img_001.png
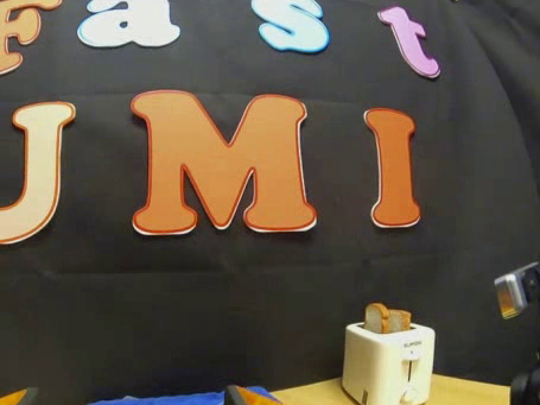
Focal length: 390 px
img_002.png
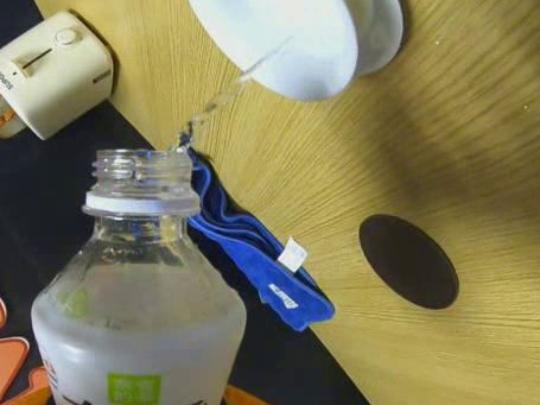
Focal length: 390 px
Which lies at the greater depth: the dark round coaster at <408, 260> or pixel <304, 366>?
Looks like pixel <304, 366>.
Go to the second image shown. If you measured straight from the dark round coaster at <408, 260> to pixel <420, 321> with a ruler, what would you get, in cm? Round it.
Around 9 cm, point to point.
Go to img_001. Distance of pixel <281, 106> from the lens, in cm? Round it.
78 cm or so.
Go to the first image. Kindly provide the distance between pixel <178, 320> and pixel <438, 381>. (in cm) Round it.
Approximately 59 cm.
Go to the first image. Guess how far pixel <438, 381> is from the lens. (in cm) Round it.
Approximately 68 cm.
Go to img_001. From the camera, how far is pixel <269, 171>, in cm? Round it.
About 74 cm from the camera.
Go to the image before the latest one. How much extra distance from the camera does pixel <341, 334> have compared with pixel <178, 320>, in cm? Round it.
Looks like 12 cm.
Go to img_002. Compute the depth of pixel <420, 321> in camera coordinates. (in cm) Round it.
31 cm from the camera.
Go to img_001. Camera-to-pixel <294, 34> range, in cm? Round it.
I'd estimate 90 cm.
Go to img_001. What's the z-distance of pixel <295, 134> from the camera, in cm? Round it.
It's 78 cm away.
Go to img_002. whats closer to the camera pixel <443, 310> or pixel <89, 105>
Going with pixel <443, 310>.
